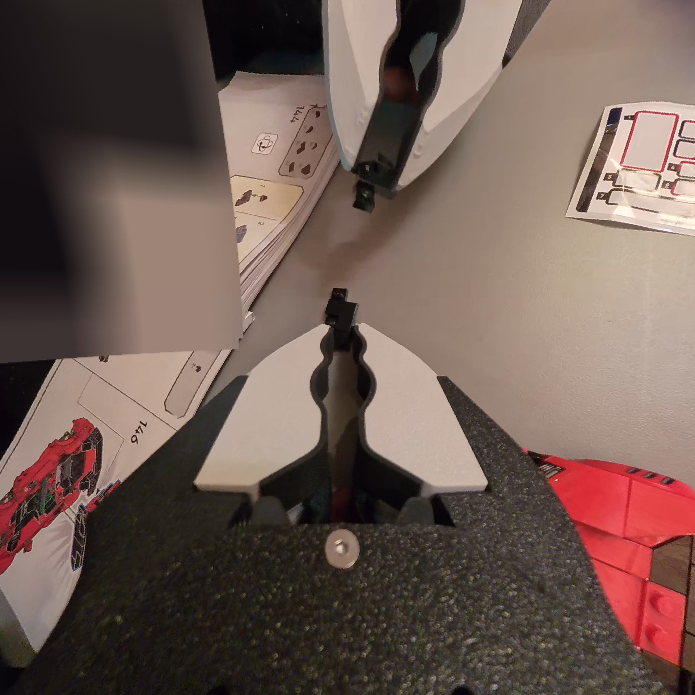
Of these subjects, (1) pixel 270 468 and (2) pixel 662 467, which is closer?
(1) pixel 270 468

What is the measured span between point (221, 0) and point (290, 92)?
7.4 centimetres

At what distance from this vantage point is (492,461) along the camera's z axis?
0.069 m

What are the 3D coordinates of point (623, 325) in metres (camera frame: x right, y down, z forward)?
(0.111, -0.009, 0.117)

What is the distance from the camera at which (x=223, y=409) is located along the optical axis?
82 mm

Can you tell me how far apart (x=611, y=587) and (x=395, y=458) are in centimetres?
7.1

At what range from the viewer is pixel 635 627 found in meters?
0.075

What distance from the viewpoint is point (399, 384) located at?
0.092 metres

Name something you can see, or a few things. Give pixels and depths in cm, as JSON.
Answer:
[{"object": "open instruction booklet", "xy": [274, 169], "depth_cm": 18.9}, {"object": "red car", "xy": [620, 526], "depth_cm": 8.0}]

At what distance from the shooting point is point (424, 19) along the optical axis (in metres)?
0.124

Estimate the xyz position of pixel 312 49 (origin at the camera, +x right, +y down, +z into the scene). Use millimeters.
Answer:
(-26, -220, 215)

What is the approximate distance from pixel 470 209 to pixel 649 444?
0.123 meters

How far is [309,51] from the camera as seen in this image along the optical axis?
0.711 feet

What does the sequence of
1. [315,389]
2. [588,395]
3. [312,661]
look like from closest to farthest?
[312,661]
[315,389]
[588,395]

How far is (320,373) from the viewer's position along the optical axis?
0.098m

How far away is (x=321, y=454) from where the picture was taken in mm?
73

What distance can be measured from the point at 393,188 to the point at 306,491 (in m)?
0.117

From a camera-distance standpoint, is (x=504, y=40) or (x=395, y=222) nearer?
(x=504, y=40)
